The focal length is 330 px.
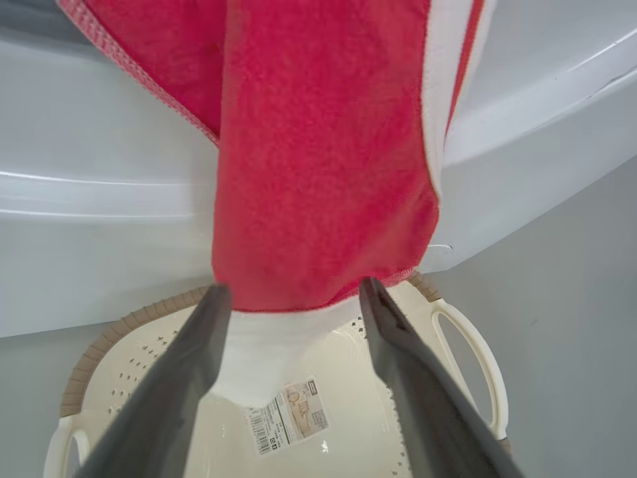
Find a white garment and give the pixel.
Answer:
[272,352]

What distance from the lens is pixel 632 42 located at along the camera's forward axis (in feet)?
0.481

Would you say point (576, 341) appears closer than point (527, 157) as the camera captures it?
No

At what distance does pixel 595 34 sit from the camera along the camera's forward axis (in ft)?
0.485

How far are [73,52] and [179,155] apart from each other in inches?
2.45

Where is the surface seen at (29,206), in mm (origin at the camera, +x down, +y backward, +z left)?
(-15, -145, 138)

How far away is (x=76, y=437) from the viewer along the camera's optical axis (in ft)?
0.623

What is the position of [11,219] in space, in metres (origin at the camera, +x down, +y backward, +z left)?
(-0.009, -0.144, 0.146)

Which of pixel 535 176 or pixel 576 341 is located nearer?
pixel 535 176

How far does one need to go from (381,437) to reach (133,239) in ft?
1.007

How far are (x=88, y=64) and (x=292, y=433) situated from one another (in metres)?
0.342

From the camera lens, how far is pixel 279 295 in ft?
0.455

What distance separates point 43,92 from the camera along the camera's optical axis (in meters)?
0.113

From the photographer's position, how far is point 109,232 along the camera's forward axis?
173 mm

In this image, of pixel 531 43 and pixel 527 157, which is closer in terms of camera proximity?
pixel 531 43

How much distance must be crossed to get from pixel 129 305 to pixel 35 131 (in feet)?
0.620

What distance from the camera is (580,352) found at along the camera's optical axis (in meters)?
0.463

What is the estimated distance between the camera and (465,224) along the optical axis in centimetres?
31.3
